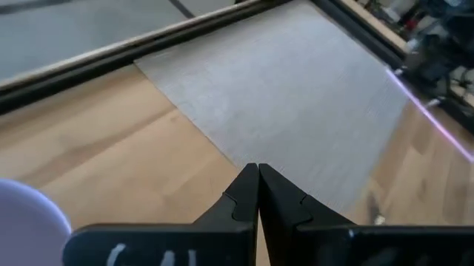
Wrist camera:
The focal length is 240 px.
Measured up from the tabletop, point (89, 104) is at 0.0 cm.
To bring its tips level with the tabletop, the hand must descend 18.0 cm.
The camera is 27.7 cm above the tabletop.
